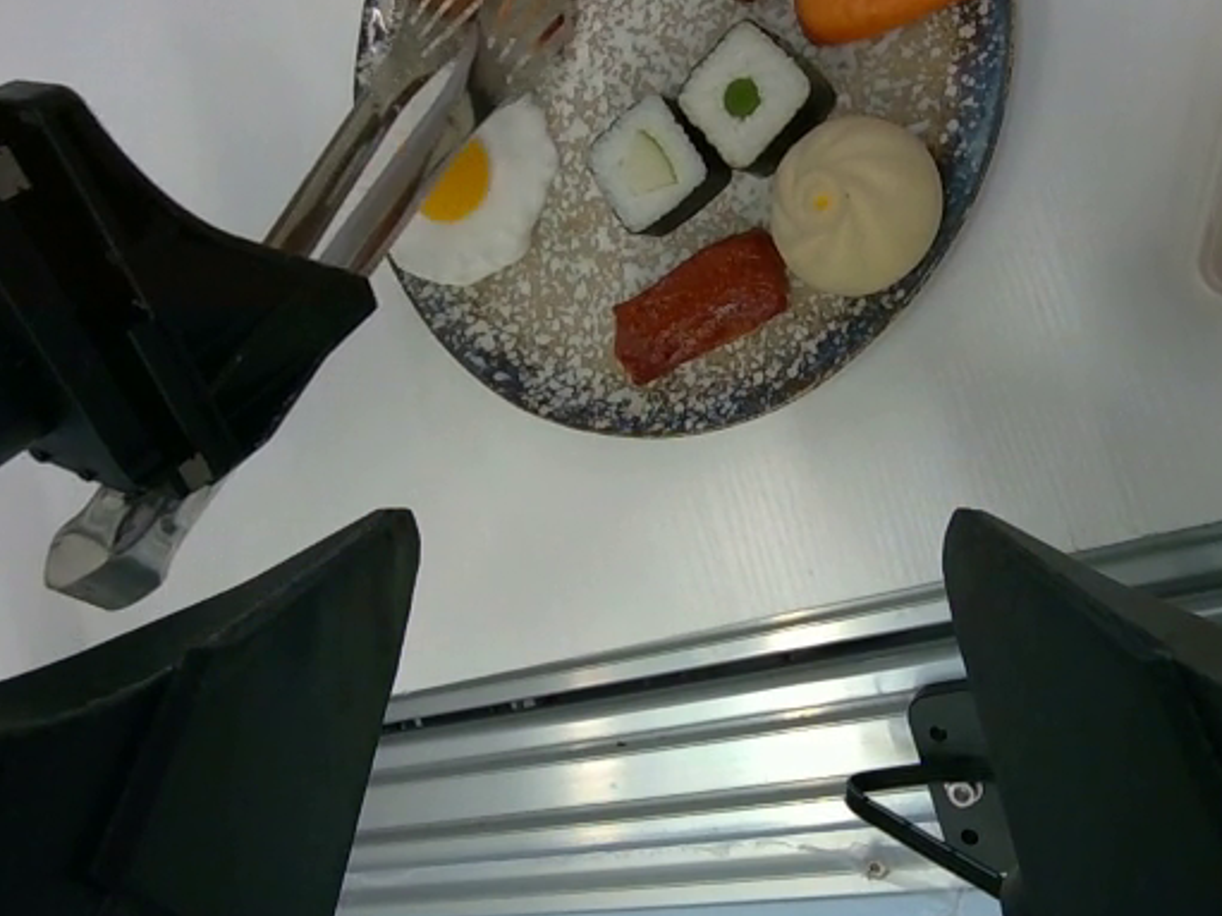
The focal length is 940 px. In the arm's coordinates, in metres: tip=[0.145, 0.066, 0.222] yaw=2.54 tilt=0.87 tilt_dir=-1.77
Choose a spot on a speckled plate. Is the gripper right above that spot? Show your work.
Speckled plate: at (532, 328)
Spot straight below the gripper: (933, 413)
Error right in the image ~ -0.165 m
Error up in the image ~ 0.032 m
Image right, in the arm's axes = (cos(yaw), sin(yaw)) = (cos(2.54), sin(2.54)) = (-0.824, 0.566)
Image up, in the arm's axes = (-sin(yaw), cos(yaw)) = (-0.566, -0.824)
Move = error right * image right + error up * image up = -0.165 * (-0.824, 0.566) + 0.032 * (-0.566, -0.824) = (0.118, -0.120) m
Goal = tip + move = (0.145, 0.066) + (0.118, -0.120) = (0.263, -0.054) m
Length of the move = sqrt(0.118**2 + (-0.120)**2) = 0.168 m
Lined up (within 0.02 m)? 0.168 >= 0.02, so no
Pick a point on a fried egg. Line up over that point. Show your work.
Fried egg: at (469, 233)
Spot straight below the gripper: (933, 413)
Error right in the image ~ -0.187 m
Error up in the image ~ 0.073 m
Image right, in the arm's axes = (cos(yaw), sin(yaw)) = (cos(2.54), sin(2.54)) = (-0.824, 0.566)
Image up, in the arm's axes = (-sin(yaw), cos(yaw)) = (-0.566, -0.824)
Move = error right * image right + error up * image up = -0.187 * (-0.824, 0.566) + 0.073 * (-0.566, -0.824) = (0.113, -0.166) m
Goal = tip + move = (0.145, 0.066) + (0.113, -0.166) = (0.258, -0.100) m
Length of the move = sqrt(0.113**2 + (-0.166)**2) = 0.201 m
Lined up already (within 0.02 m)? 0.201 >= 0.02, so no
